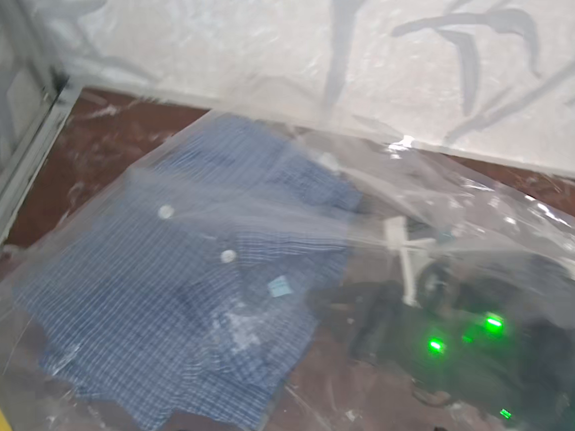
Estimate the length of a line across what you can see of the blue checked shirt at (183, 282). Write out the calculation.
True size ~ 34.6 cm
Edge pixels: (110, 399), (277, 135)
Size in pixels = sqrt((277 - 110)**2 + (399 - 135)**2) = 312 px
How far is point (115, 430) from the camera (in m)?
0.290
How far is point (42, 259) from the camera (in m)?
0.343
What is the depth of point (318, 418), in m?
0.320
